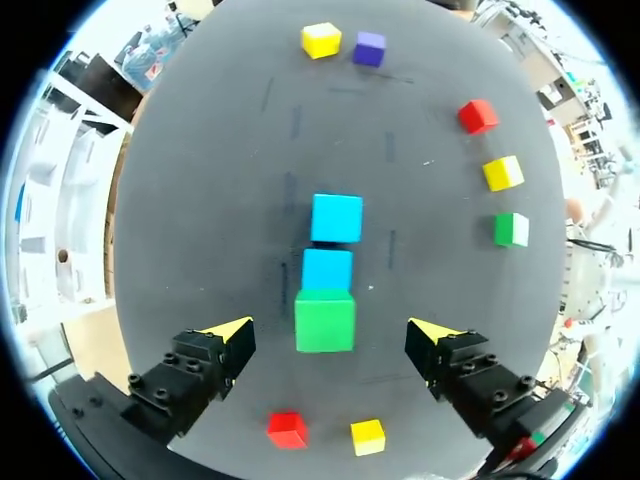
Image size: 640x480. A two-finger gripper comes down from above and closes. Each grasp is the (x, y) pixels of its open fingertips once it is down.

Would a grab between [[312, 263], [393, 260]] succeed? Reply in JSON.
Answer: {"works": false, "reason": "slips"}

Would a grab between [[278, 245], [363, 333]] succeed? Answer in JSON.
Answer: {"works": true}

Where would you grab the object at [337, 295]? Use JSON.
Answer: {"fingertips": [[282, 290], [366, 292]]}

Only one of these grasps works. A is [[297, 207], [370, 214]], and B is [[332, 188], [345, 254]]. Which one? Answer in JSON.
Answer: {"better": "A", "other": "blocked"}

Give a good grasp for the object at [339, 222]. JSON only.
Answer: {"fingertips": [[298, 216], [368, 221]]}

